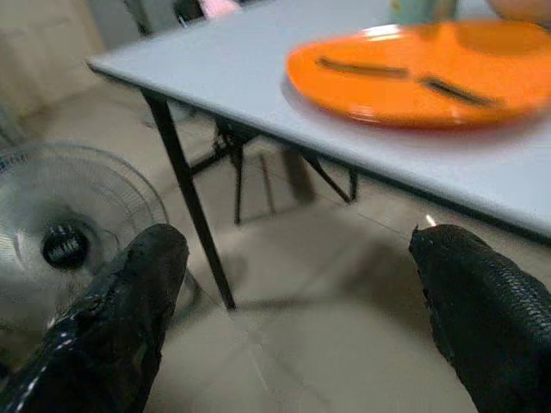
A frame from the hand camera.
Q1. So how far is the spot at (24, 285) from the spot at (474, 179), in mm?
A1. Roughly 902 mm in a straight line.

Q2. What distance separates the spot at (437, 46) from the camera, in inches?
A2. The spot at (437, 46) sits about 12.9 in away.

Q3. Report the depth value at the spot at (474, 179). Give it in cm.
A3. 20.1 cm or so.

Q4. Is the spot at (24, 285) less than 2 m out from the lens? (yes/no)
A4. Yes.

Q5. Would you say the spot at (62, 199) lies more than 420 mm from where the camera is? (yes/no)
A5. Yes.

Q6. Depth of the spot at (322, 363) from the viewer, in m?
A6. 0.824 m or so.

